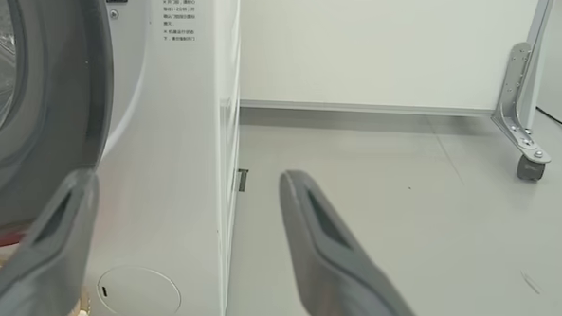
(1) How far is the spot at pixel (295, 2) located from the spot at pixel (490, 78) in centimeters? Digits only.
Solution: 44.5
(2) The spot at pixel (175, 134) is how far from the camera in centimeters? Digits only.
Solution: 45.7
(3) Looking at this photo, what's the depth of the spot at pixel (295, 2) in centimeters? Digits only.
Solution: 101.0
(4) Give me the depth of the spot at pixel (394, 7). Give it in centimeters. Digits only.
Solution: 102.0
